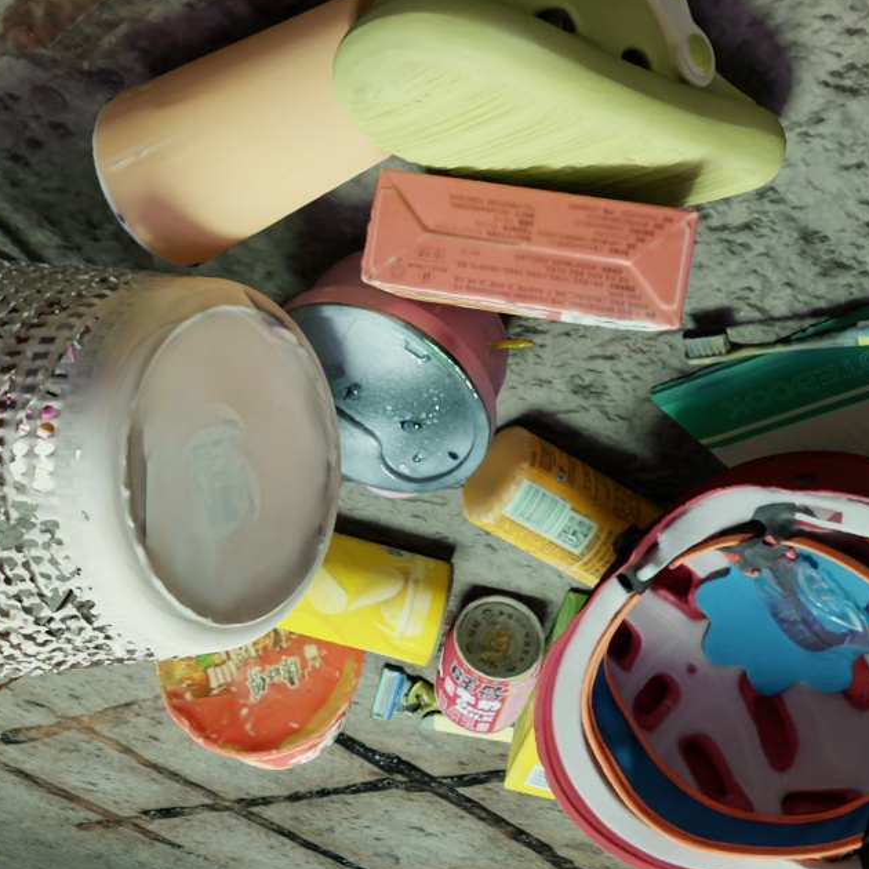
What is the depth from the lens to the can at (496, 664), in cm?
85.7
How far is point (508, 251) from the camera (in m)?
0.476
